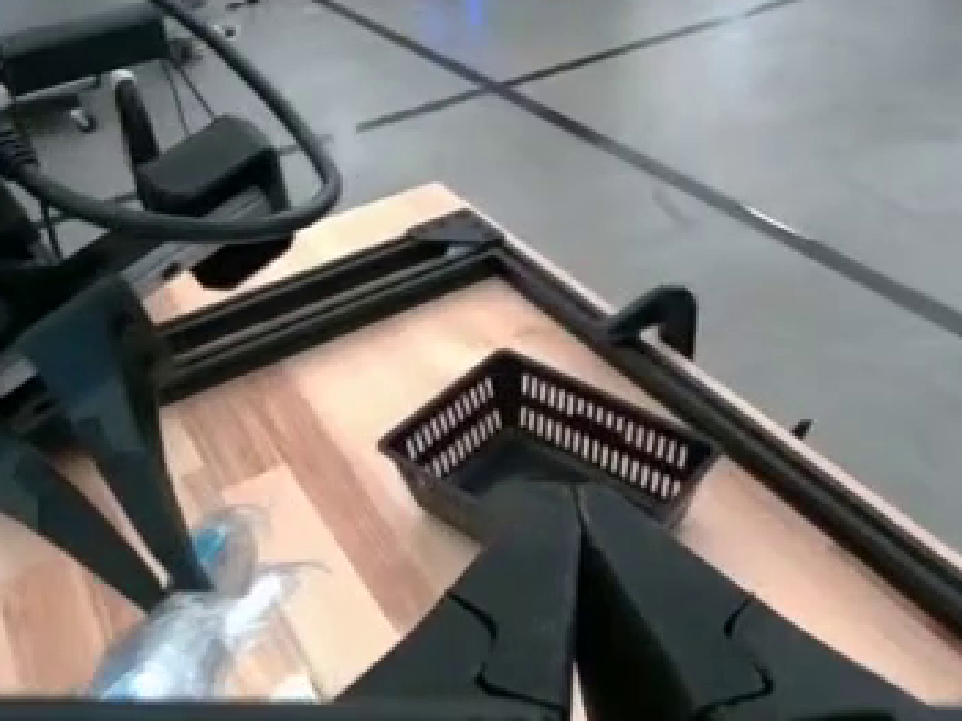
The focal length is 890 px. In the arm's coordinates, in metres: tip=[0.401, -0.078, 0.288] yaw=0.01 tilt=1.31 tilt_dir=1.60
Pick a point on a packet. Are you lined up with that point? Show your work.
Packet: at (204, 634)
Going straight down, the gripper lands: below the picture
Error right in the picture ≈ -0.086 m
Error up in the picture ≈ 0.059 m
Picture right, in the arm's axes = (cos(yaw), sin(yaw)) = (cos(0.01), sin(0.01)) = (1.000, 0.010)
Picture up, in the arm's axes = (-sin(yaw), cos(yaw)) = (-0.010, 1.000)
Move = error right × picture right + error up × picture up = -0.086 × (1.000, 0.010) + 0.059 × (-0.010, 1.000) = (-0.087, 0.058) m
Target = tip + move = (0.401, -0.078) + (-0.087, 0.058) = (0.314, -0.020) m
Length of the move = √((-0.087)² + 0.058²) = 0.105 m
Lined up (within 0.02 m)? 0.105 ≥ 0.02, so no
